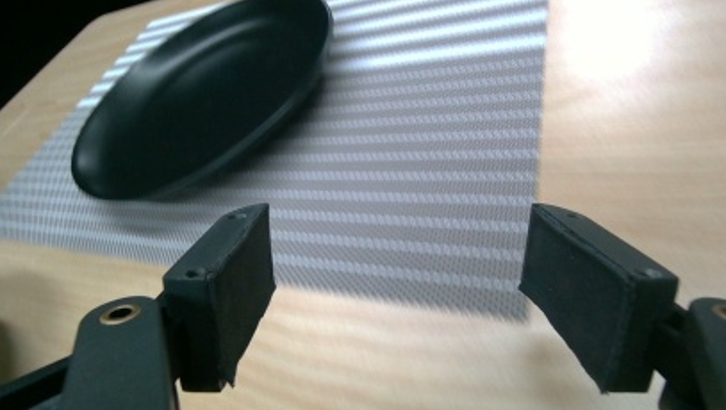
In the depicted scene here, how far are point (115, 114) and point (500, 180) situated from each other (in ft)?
1.007

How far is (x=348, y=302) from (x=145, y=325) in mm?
112

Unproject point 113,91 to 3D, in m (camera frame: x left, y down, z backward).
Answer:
(0.210, -0.095, -0.326)

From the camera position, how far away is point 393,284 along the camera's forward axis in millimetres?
165

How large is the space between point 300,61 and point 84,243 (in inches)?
7.69

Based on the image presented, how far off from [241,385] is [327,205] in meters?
0.092

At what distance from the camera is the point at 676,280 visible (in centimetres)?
6.4

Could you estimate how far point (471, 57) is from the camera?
0.732 ft

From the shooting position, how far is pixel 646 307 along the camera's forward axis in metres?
0.066

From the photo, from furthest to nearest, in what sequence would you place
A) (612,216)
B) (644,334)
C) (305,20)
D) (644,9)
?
(305,20) > (644,9) > (612,216) > (644,334)

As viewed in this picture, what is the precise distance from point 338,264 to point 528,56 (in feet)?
0.493

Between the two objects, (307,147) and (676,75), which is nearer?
(676,75)

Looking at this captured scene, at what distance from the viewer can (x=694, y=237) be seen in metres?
0.132

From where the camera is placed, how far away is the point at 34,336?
0.234 meters

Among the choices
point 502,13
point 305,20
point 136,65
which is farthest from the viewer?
point 136,65

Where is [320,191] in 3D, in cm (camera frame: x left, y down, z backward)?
(2.3, -0.7, -21.0)

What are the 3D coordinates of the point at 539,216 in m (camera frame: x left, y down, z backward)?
(-0.042, 0.003, -0.092)

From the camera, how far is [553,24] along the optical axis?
0.214 m

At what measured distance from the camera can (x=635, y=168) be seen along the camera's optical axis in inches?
6.00

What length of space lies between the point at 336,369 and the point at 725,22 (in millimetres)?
230

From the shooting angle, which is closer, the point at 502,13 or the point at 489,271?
the point at 489,271

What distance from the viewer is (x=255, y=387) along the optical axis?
163 mm

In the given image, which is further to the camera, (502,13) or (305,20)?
(305,20)
